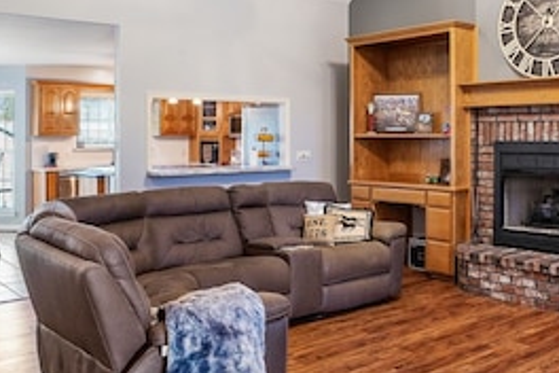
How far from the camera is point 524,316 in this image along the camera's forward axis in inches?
201

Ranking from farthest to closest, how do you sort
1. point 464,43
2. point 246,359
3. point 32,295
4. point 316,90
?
point 316,90, point 464,43, point 32,295, point 246,359

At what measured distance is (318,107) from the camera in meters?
7.64

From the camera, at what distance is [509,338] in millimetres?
4556

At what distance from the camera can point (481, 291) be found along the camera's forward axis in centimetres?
570

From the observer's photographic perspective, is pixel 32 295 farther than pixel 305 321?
No

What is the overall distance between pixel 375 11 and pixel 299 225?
10.0 feet

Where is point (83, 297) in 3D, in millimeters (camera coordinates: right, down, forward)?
(-821, 467, 2938)

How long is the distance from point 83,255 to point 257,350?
88 centimetres

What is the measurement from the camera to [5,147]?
1079 cm

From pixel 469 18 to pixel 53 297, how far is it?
4.95 m

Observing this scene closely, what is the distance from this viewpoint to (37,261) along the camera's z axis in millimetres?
3365

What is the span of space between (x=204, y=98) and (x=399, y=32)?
205 centimetres

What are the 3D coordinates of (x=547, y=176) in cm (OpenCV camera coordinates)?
(238, -9, 575)

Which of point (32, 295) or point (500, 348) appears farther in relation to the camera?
point (500, 348)

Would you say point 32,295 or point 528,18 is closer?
point 32,295

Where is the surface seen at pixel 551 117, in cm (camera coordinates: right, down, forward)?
(236, -60, 559)

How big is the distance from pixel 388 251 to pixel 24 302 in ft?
10.2

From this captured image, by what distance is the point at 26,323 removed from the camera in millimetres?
5260

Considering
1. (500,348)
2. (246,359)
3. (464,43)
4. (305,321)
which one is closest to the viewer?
(246,359)

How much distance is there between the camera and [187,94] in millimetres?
6593

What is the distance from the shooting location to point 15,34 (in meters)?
7.18

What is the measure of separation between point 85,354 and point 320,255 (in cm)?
226
